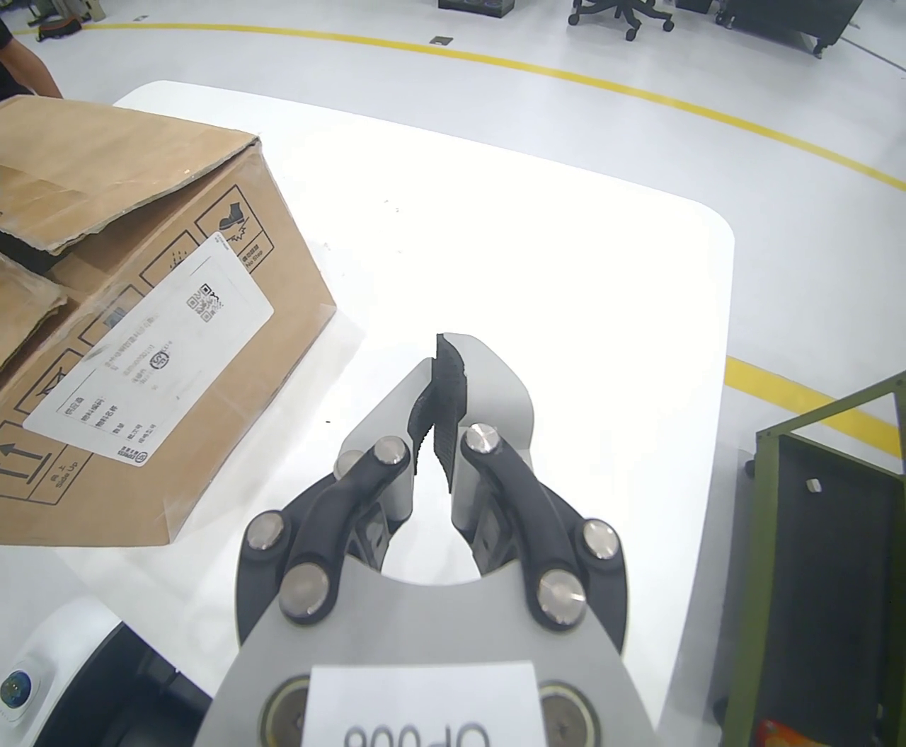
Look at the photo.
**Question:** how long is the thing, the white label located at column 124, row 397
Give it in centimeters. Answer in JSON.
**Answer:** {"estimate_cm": 12.8}

